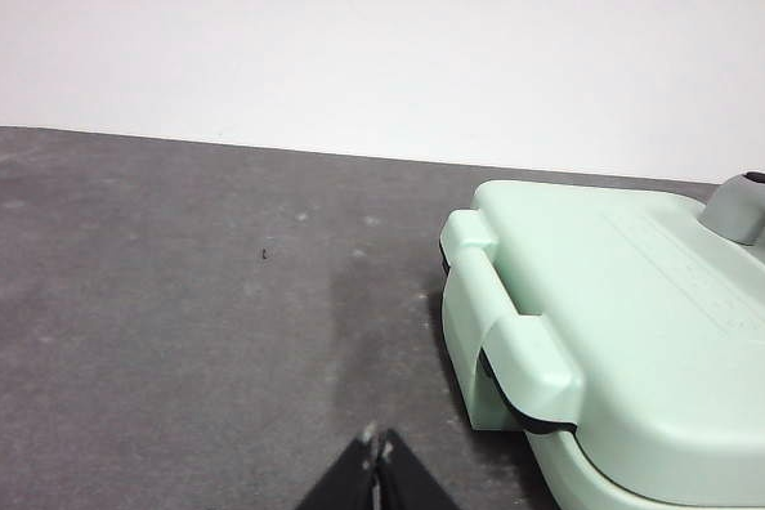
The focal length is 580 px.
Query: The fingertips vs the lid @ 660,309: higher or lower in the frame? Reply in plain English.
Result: The fingertips are lower in the frame.
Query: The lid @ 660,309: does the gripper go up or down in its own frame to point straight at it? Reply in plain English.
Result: To aim directly at the lid @ 660,309, the end effector must shift, in its own frame, down.
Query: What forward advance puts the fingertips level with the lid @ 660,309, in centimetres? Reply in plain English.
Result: For the fingertips to be even with the lid @ 660,309, the arm must advance 14.2 cm.
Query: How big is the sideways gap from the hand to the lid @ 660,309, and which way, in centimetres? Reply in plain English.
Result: In the left-right direction, the lid @ 660,309 is displaced from the claw by 12.6 cm to the right.
